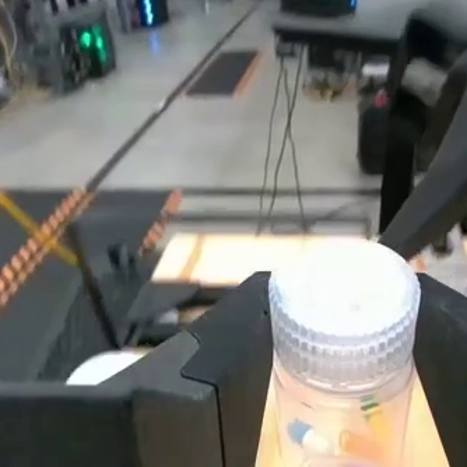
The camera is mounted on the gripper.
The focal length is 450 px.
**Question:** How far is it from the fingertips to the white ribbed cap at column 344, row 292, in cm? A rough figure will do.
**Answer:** The white ribbed cap at column 344, row 292 lies roughly 2 centimetres from the fingertips.

